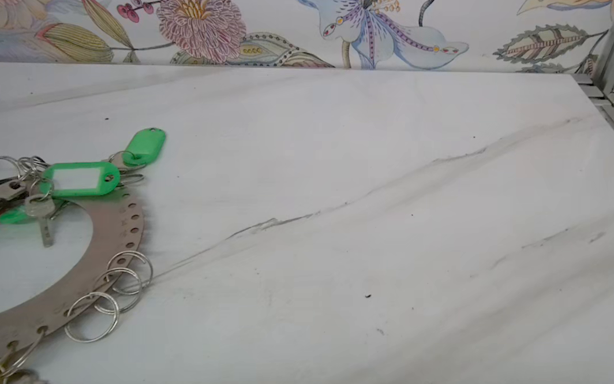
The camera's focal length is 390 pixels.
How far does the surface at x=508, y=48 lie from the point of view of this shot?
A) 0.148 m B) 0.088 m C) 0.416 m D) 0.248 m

C

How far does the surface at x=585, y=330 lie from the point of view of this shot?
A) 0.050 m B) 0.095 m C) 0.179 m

C

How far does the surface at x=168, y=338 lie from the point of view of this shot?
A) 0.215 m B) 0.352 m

A

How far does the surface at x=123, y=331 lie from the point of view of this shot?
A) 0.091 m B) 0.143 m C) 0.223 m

C

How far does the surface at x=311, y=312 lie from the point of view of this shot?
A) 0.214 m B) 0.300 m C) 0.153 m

A

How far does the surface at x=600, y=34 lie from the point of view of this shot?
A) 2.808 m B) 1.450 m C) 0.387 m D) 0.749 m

C

